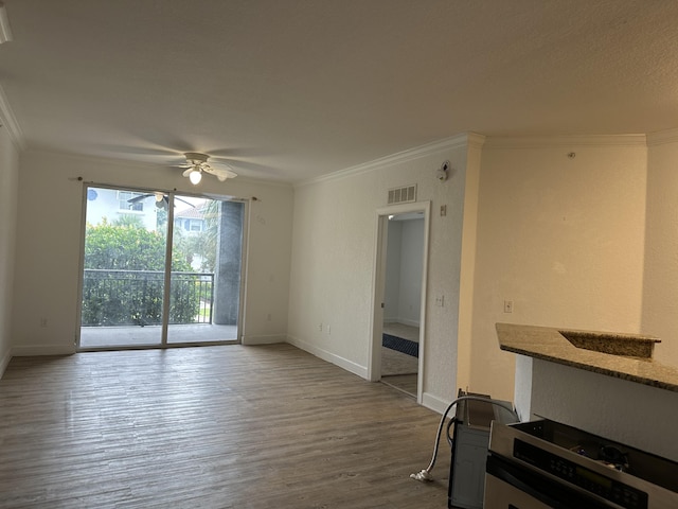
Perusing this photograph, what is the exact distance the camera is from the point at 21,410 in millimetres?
3691

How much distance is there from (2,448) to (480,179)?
14.2 feet

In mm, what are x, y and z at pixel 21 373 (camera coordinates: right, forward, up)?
(-3474, 4734, -1305)

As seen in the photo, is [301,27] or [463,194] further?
[463,194]

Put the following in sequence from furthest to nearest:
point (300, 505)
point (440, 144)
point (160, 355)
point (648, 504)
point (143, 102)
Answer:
point (160, 355)
point (440, 144)
point (143, 102)
point (300, 505)
point (648, 504)

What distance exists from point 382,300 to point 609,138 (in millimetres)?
2778

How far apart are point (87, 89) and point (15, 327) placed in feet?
12.4

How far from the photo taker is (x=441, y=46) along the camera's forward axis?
2326 millimetres

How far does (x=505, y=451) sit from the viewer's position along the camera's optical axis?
1.61m

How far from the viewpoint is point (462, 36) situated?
7.27 feet

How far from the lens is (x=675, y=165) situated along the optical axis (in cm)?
354

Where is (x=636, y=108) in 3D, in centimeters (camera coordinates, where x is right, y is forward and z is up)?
(213, 311, 105)

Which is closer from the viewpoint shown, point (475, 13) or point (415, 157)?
point (475, 13)

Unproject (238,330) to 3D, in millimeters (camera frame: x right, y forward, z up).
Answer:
(-1612, 6961, -1219)

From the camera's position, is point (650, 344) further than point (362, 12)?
Yes

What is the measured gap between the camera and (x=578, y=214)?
3.84 meters

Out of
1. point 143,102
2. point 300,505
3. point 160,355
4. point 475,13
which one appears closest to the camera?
point 475,13

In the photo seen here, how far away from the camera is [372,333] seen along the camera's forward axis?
5.18 meters

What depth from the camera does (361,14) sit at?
2.05 m

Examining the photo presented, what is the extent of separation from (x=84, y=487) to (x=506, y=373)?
3.36 metres

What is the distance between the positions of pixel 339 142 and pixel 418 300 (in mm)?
5816

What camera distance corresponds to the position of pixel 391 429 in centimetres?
369

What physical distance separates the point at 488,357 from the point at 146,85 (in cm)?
362
